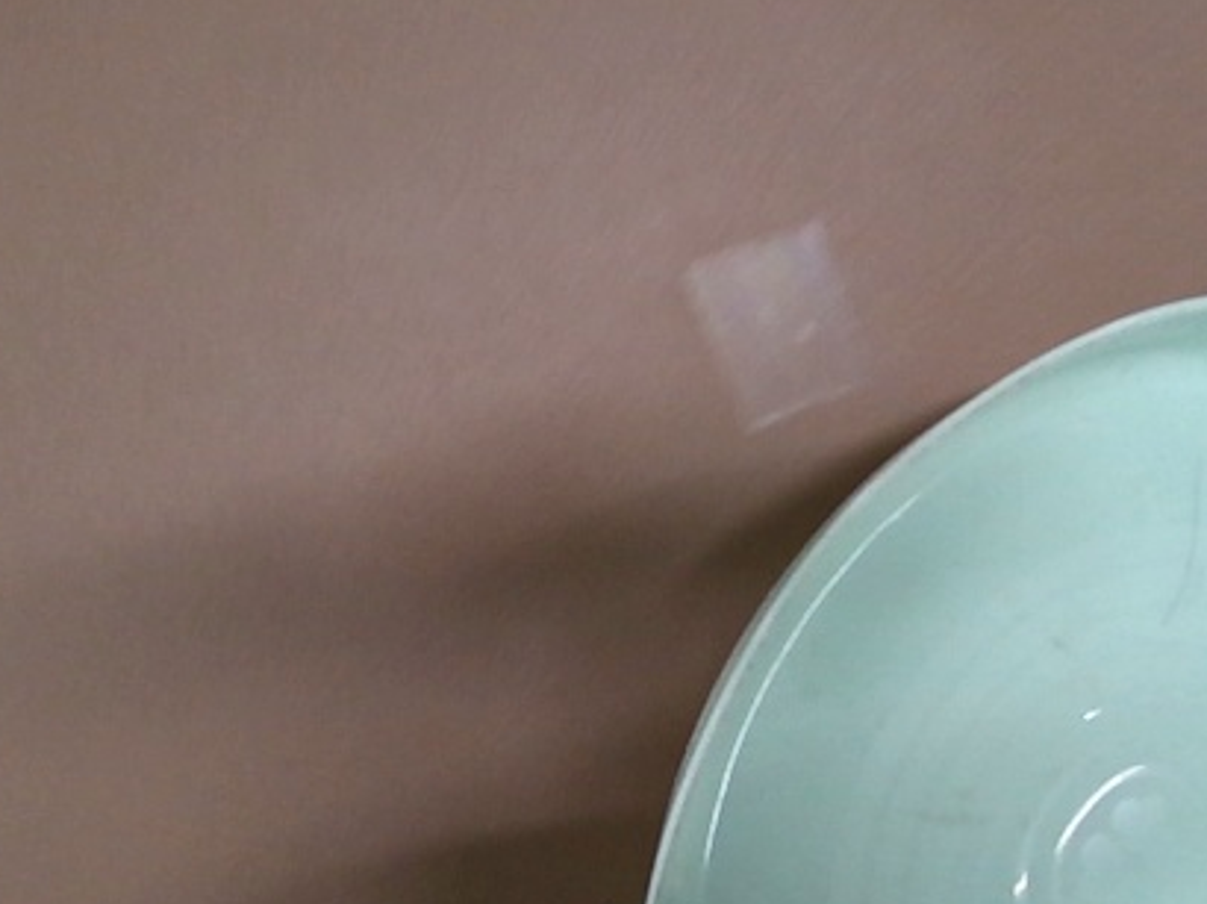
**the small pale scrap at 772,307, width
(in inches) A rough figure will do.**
1 in

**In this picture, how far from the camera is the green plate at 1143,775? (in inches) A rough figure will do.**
7 in

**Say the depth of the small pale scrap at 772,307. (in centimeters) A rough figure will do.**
19 cm

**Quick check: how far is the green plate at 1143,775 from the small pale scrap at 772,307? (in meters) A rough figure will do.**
0.10 m

